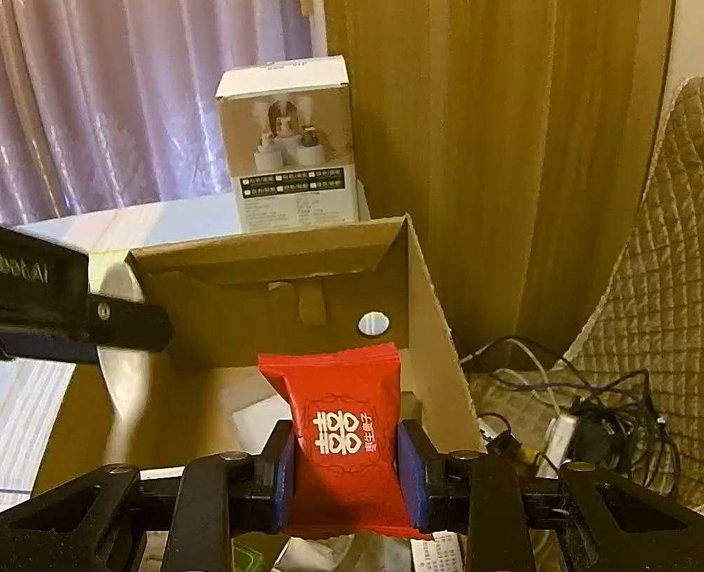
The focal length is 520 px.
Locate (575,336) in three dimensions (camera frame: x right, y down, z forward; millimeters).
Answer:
(410, 90, 905)

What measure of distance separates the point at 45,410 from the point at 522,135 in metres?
0.644

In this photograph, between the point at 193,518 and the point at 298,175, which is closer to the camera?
the point at 193,518

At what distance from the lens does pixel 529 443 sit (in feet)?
2.200

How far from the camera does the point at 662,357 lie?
61.3 cm

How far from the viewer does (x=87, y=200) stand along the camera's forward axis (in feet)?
4.776

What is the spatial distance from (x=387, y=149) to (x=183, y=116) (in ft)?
2.994

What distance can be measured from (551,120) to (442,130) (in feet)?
0.508

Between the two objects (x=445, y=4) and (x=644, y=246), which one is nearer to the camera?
(x=445, y=4)

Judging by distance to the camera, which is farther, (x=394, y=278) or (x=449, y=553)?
(x=394, y=278)

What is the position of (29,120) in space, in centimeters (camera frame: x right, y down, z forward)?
(-91.3, -48.3, 125.5)

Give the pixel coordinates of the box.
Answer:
[434,326]

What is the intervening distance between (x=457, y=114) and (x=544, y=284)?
34.5cm

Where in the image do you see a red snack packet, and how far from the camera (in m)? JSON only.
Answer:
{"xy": [346, 424], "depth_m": 0.129}

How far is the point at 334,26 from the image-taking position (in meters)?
0.561

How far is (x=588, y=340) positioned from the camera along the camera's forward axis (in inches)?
31.07

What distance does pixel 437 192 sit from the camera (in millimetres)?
710

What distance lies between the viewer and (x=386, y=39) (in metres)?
0.573

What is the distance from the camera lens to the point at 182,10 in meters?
1.185

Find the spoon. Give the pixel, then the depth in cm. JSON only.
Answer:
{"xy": [121, 382], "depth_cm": 18.3}
